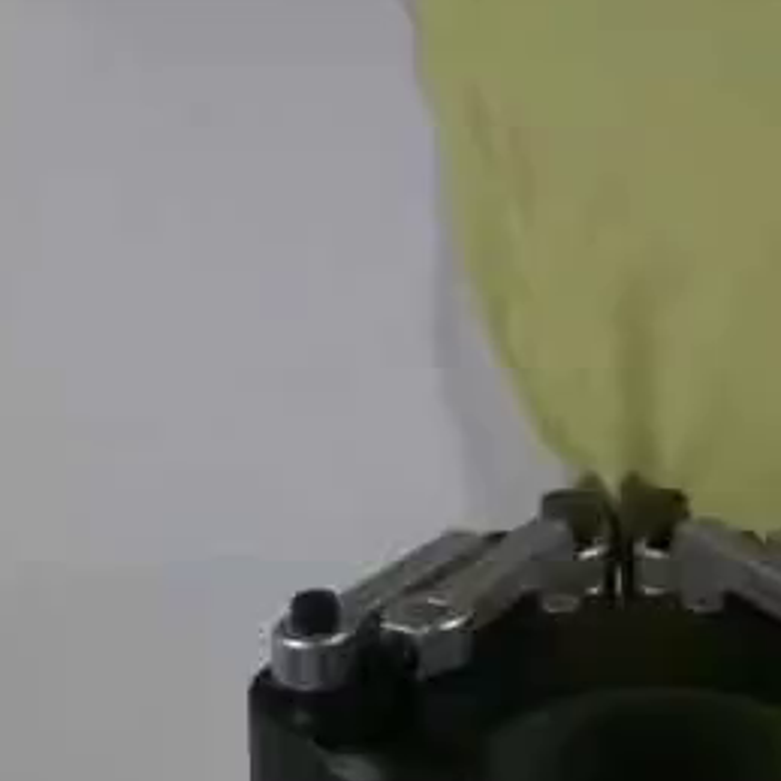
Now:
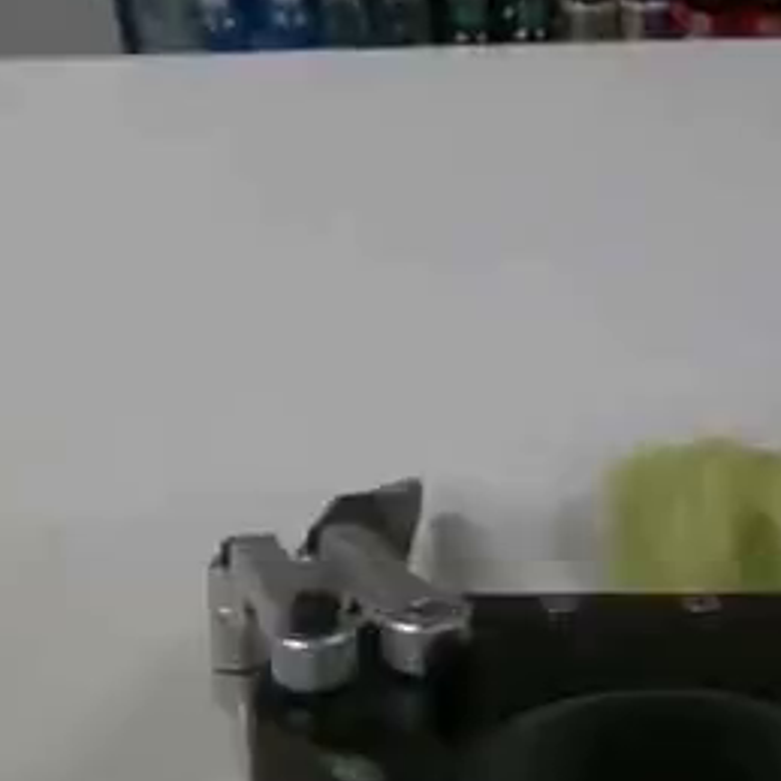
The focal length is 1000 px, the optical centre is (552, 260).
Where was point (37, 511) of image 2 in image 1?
[51, 176]
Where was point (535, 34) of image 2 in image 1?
out of view
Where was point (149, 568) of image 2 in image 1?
[124, 196]
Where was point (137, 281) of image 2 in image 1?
[105, 76]
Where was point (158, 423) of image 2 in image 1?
[125, 139]
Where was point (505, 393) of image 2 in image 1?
[353, 123]
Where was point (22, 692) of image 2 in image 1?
[52, 242]
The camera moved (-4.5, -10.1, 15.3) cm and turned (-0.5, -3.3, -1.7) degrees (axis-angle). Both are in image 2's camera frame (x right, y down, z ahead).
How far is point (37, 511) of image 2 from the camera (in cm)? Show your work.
Match in image 1: (51, 176)
Lens distortion: small
Corrected for the turn = (51, 176) rotated by (0.5, 3.3, 1.7) degrees = (123, 156)
Parallax in y = 156 − 511 = -355 px
Pixels from centre = 156 − 260 = -104 px
Depth = (focal length × move down − pixels from centre × move ahead) ÷ parallax = (1000 × (-10.1) − (-104) × 15.3) ÷ (-355) = (-10100 − (-1591.2)) ÷ (-355) = -8508.8 ÷ (-355) = 24.0 cm
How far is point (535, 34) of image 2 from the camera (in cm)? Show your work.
Match in image 1: out of view, so can't triangulate
Depth ≈ 121.8 cm
